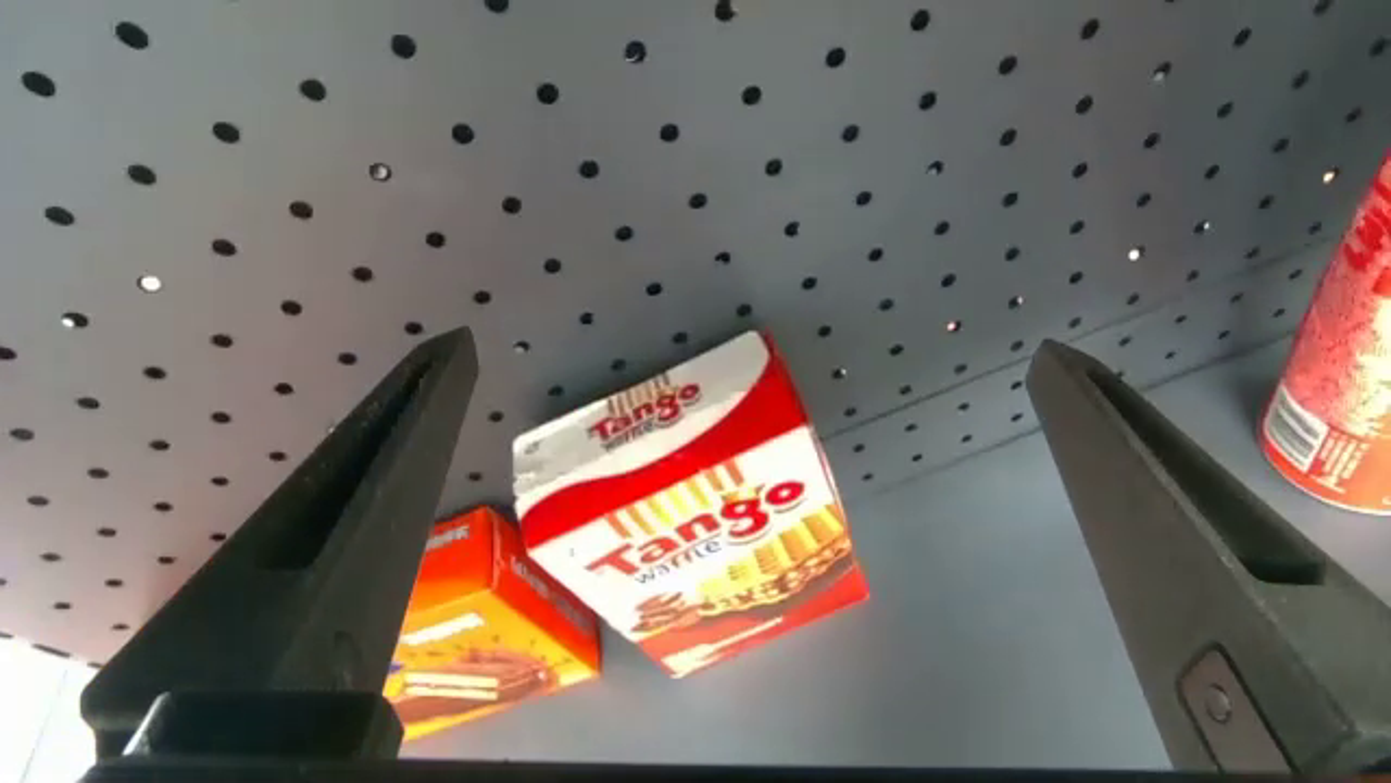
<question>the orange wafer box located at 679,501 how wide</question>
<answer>approximately 0.097 m</answer>
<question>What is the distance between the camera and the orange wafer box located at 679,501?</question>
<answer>approximately 0.228 m</answer>
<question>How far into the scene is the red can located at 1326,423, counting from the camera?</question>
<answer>approximately 0.257 m</answer>
